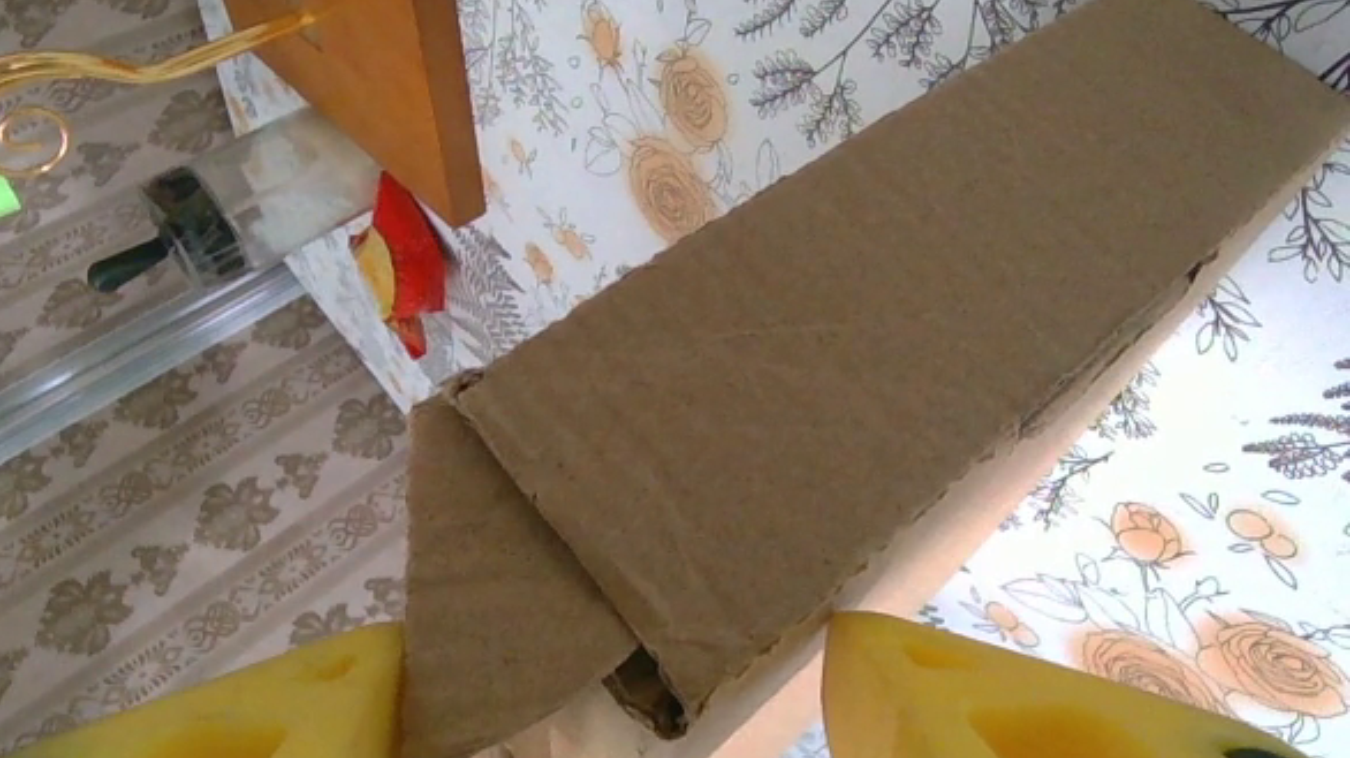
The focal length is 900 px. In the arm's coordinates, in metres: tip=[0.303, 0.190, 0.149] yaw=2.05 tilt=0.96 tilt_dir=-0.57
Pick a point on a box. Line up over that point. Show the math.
Box: pixel (779, 431)
Going straight down, the gripper lands at: (630, 660)
Offset right in the picture ≈ -0.003 m
Offset up in the picture ≈ 0.015 m
Picture right, in the arm's axes = (cos(yaw), sin(yaw)) = (cos(2.05), sin(2.05)) = (-0.461, 0.887)
Picture up, in the arm's axes = (-sin(yaw), cos(yaw)) = (-0.887, -0.461)
Move = offset right × picture right + offset up × picture up = -0.003 × (-0.461, 0.887) + 0.015 × (-0.887, -0.461) = (-0.012, -0.010) m
Goal = tip + move = (0.303, 0.190) + (-0.012, -0.010) = (0.291, 0.180) m
Length of the move = √((-0.012)² + (-0.010)²) = 0.016 m
Already lined up (within 0.02 m)? 0.016 < 0.02, so yes
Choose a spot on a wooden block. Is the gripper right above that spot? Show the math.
Wooden block: pixel (378, 58)
Going straight down, the gripper lands at: (630, 660)
Offset right in the picture ≈ -0.283 m
Offset up in the picture ≈ -0.112 m, ignoring height (the point only appears above the landing spot because of the viewpoint)
Picture right, in the arm's axes = (cos(yaw), sin(yaw)) = (cos(2.05), sin(2.05)) = (-0.461, 0.887)
Picture up, in the arm's axes = (-sin(yaw), cos(yaw)) = (-0.887, -0.461)
Move = offset right × picture right + offset up × picture up = -0.283 × (-0.461, 0.887) + (-0.112) × (-0.887, -0.461) = (0.230, -0.199) m
Goal = tip + move = (0.303, 0.190) + (0.230, -0.199) = (0.533, -0.009) m
Length of the move = √(0.230² + (-0.199)²) = 0.304 m
Lined up (within 0.02 m)? 0.304 ≥ 0.02, so no
